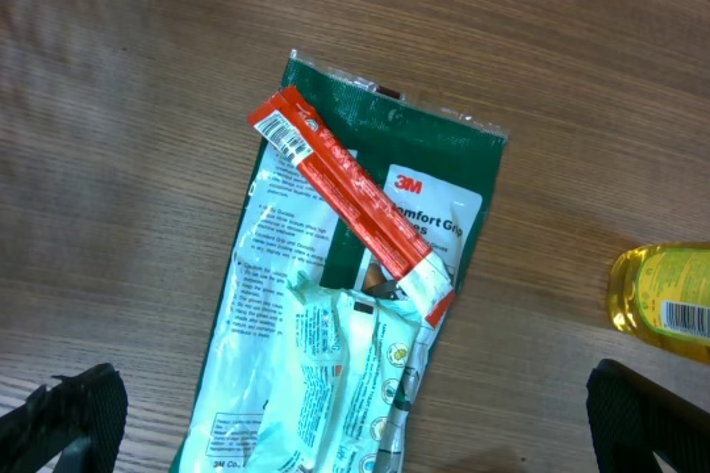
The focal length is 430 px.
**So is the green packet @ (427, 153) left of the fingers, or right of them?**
Right

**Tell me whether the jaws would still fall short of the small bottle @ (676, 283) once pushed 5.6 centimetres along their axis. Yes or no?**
Yes

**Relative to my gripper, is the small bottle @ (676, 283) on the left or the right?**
Right

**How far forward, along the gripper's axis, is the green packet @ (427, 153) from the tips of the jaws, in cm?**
18.2 centimetres

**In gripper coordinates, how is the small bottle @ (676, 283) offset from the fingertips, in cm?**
16.8 centimetres to the right / 5.1 centimetres down / 12.4 centimetres forward

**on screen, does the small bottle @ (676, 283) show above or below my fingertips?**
Above

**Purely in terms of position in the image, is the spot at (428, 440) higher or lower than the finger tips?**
Lower

